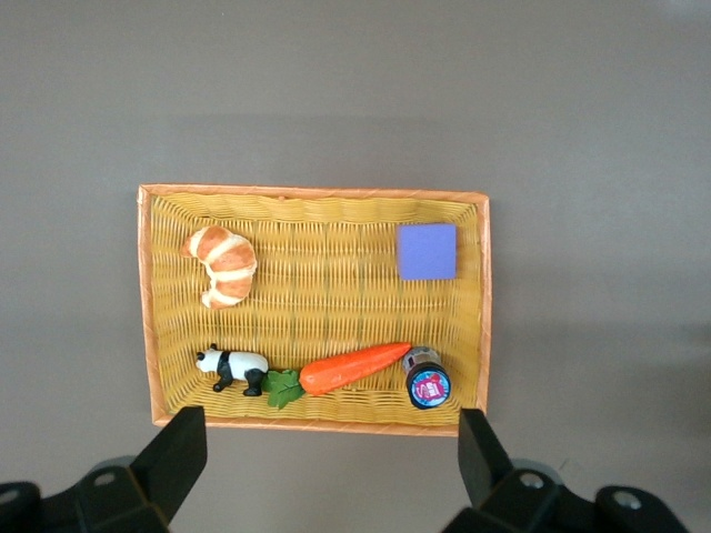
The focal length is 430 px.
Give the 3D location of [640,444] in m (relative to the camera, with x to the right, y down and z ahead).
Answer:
(0.376, 0.232, 0.570)

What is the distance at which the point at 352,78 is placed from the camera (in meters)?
0.527

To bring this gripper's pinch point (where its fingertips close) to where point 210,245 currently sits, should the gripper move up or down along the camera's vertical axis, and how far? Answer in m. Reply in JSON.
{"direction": "up", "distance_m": 0.092}

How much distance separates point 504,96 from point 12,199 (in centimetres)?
63.5

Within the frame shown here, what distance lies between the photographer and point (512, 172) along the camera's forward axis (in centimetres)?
53.6

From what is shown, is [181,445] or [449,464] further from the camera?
[449,464]

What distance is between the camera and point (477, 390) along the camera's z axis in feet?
1.633

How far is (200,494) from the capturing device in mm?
586

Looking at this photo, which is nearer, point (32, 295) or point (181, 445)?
point (181, 445)

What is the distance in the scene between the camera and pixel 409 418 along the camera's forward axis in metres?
0.519

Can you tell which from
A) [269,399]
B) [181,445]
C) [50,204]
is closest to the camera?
[181,445]

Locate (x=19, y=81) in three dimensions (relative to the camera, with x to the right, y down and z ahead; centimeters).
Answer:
(-42.2, -23.6, 53.2)

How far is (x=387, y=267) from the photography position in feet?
1.779

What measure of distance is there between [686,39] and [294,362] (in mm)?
624

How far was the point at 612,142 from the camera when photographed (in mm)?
531

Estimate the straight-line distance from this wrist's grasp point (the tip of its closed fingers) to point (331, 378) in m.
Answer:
0.368

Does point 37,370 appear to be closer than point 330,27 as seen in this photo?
No

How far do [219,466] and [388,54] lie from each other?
0.580 meters

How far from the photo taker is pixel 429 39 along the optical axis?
521mm

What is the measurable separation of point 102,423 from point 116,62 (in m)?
0.469

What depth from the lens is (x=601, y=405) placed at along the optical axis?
0.565 metres

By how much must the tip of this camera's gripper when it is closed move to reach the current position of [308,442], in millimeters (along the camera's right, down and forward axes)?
(-58, 168, 412)

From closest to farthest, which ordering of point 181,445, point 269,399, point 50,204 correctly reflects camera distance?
point 181,445, point 269,399, point 50,204

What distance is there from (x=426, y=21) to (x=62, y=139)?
0.476m

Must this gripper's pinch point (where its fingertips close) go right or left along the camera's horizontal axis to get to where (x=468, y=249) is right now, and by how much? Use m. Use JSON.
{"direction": "right", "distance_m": 0.137}

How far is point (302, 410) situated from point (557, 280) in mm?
360

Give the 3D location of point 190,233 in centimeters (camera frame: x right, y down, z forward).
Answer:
(-21.1, -4.7, 53.7)
